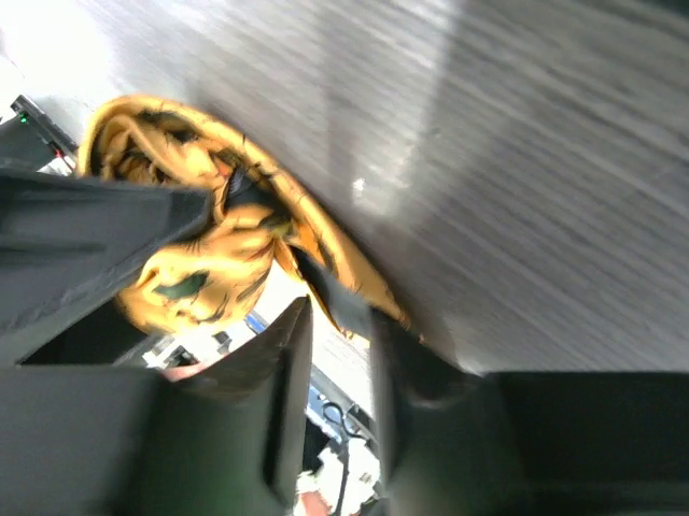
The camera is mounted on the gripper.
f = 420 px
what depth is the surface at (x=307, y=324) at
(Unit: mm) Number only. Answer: 129
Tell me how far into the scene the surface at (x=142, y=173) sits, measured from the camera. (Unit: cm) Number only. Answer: 15.1
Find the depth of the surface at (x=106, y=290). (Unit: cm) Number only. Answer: 12.5
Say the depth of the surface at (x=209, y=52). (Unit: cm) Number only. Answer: 10.8
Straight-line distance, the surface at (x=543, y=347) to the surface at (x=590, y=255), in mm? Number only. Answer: 37
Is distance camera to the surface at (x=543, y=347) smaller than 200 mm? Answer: Yep
